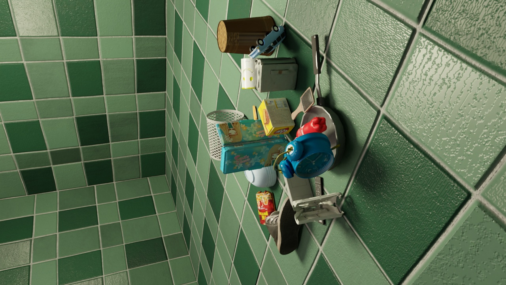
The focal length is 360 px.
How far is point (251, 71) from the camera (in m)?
1.252
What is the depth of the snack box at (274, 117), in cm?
116.2
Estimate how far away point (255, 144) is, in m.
1.133
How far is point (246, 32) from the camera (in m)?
1.138
